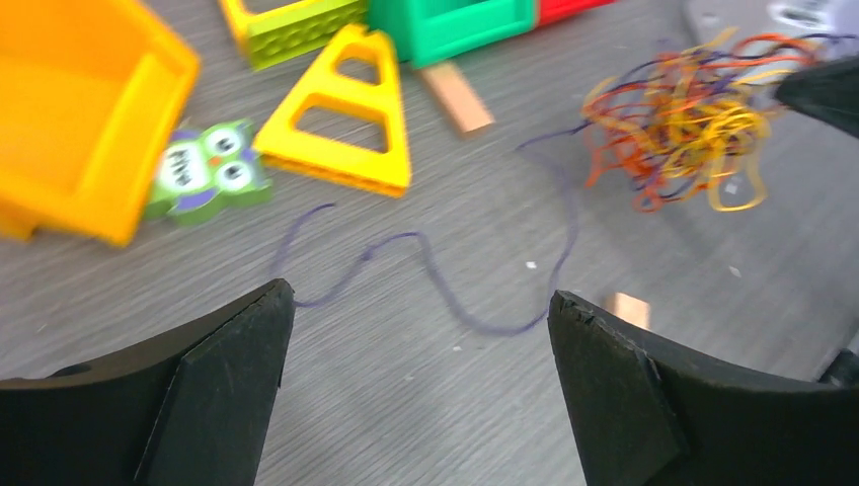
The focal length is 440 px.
<question>Nearest to the fingers out of the green owl block at pixel (x=210, y=176) and the small tan wooden block at pixel (x=457, y=98)?</question>
<answer>the green owl block</answer>
<question>In which lateral direction, left or right, does the yellow bin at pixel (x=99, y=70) sit relative to the gripper?</question>
<answer>left</answer>
<question>How much does the wrist need to advance for the fingertips to be even with the yellow bin?</question>
<answer>6.4 inches</answer>
